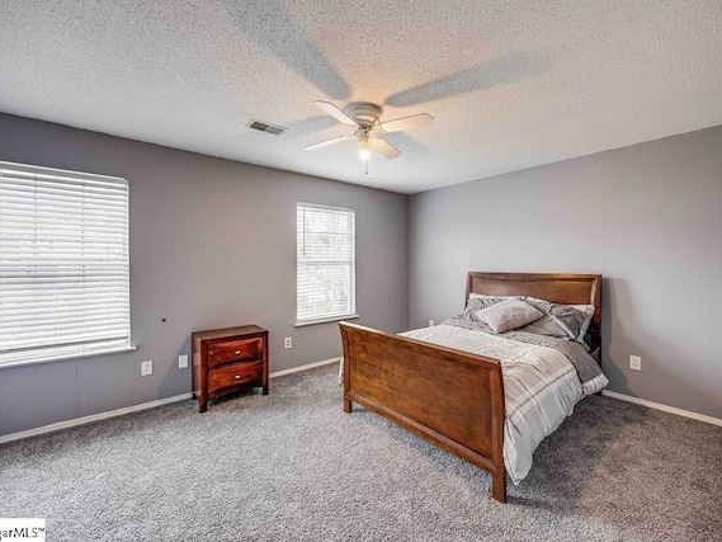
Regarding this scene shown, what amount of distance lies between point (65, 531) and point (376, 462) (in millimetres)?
1669

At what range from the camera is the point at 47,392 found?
281 centimetres

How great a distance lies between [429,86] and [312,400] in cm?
283

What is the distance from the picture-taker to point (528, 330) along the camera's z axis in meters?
3.18

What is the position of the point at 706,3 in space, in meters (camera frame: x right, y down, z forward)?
(1.49, -1.15, 1.38)

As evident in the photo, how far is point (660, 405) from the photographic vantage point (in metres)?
2.92

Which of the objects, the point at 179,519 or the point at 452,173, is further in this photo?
the point at 452,173

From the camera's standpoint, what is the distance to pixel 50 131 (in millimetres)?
2825

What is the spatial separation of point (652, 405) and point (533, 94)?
2.95m

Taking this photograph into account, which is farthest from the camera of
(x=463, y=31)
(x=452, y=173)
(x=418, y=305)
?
(x=418, y=305)

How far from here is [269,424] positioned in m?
2.85

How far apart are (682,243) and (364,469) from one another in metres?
3.22

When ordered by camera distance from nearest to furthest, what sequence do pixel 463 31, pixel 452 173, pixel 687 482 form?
pixel 463 31 → pixel 687 482 → pixel 452 173

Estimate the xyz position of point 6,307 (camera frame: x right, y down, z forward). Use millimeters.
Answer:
(-2634, 273, 2667)

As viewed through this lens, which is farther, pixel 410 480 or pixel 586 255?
pixel 586 255

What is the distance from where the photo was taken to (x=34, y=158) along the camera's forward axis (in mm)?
2766

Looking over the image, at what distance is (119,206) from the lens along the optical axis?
310cm

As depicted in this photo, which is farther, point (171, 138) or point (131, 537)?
point (171, 138)

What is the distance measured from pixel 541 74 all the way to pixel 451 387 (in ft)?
6.49

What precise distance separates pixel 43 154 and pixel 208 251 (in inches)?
55.5

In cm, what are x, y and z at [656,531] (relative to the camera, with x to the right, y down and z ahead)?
(149, 130, 162)

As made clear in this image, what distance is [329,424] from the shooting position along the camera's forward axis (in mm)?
2823

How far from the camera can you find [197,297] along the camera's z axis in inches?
138
